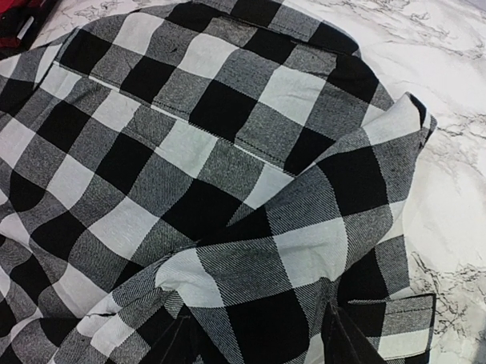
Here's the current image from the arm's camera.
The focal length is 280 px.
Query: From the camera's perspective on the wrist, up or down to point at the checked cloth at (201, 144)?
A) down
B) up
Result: B) up
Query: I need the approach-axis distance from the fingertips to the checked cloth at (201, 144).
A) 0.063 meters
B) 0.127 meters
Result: B) 0.127 meters
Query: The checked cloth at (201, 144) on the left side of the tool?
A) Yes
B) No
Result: A) Yes
